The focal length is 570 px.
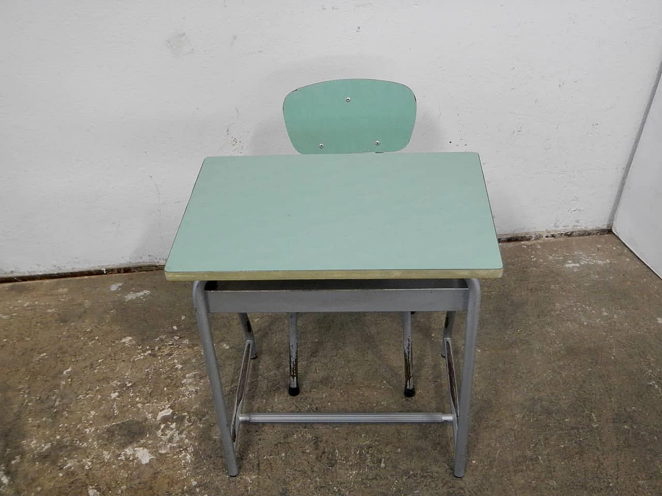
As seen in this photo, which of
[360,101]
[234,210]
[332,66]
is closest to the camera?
[234,210]

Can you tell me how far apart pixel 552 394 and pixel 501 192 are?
3.18ft

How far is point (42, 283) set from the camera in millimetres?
2555

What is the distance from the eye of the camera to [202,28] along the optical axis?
203 centimetres

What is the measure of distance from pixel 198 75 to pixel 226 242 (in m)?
1.05

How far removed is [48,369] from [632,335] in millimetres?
2178

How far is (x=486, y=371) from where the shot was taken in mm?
2014

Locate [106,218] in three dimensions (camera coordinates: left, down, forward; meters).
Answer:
(0.97, -0.13, 2.46)

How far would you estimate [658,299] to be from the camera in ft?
7.52

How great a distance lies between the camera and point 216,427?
185cm

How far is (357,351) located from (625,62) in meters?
1.54

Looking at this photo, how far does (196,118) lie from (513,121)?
4.20 feet

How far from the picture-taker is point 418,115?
7.42 ft

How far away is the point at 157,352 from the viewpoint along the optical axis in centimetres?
215

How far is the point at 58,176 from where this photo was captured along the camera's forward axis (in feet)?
7.64

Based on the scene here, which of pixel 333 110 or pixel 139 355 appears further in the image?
pixel 139 355

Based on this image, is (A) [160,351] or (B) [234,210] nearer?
(B) [234,210]

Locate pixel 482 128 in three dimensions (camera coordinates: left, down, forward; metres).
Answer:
(-0.62, -0.49, 2.33)

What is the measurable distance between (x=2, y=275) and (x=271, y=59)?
1.59 meters

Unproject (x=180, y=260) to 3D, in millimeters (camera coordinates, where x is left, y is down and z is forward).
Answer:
(337, 27, 1271)

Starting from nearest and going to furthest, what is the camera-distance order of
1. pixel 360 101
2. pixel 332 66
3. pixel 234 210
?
pixel 234 210 → pixel 360 101 → pixel 332 66

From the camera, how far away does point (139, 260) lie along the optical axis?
102 inches
